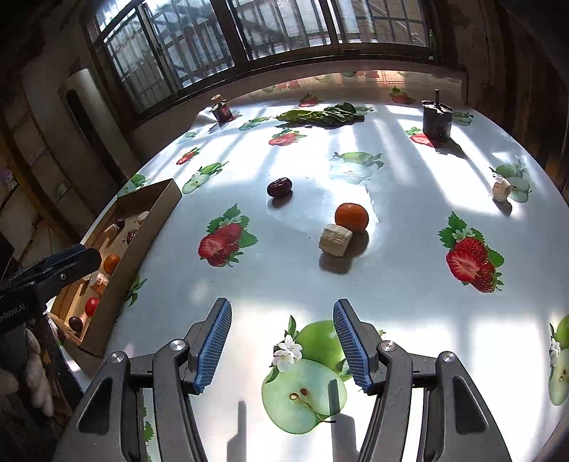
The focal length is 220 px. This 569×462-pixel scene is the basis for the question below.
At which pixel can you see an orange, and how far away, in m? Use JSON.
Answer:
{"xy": [351, 217], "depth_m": 0.184}

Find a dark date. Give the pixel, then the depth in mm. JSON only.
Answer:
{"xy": [279, 187], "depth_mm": 252}

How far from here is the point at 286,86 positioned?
555 millimetres

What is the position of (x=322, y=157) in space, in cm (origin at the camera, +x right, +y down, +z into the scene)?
(6.2, -13.0, 30.2)

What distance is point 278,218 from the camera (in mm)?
242

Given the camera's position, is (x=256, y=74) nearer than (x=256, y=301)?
No

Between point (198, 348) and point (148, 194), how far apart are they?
38.5 cm

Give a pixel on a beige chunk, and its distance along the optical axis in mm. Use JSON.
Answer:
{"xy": [335, 239], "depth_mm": 177}

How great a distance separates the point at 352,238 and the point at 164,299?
20.5cm

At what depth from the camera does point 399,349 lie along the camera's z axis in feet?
0.227

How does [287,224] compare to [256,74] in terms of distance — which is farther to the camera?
[256,74]

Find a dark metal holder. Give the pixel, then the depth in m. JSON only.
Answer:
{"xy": [436, 121], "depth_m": 0.253}

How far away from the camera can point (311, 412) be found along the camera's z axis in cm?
11.5

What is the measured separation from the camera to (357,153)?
29.0 cm

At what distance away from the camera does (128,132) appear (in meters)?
1.486

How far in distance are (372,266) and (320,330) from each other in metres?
0.070

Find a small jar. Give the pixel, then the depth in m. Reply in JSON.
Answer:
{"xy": [221, 110], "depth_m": 0.593}

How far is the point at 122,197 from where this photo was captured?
0.376 metres

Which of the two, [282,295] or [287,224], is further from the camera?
[287,224]

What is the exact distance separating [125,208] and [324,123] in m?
0.466

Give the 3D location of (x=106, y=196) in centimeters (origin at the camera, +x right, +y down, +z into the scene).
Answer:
(-165.1, -46.1, 154.5)

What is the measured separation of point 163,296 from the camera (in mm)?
212
